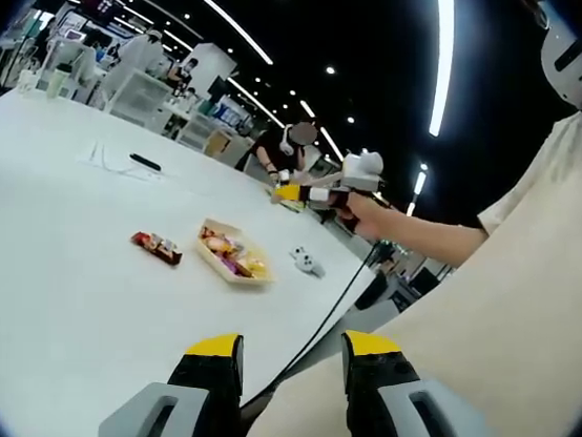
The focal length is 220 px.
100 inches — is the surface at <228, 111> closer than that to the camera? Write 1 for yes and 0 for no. 0
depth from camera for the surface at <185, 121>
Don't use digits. one hundred six inches
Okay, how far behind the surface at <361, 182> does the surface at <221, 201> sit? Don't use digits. sixteen inches
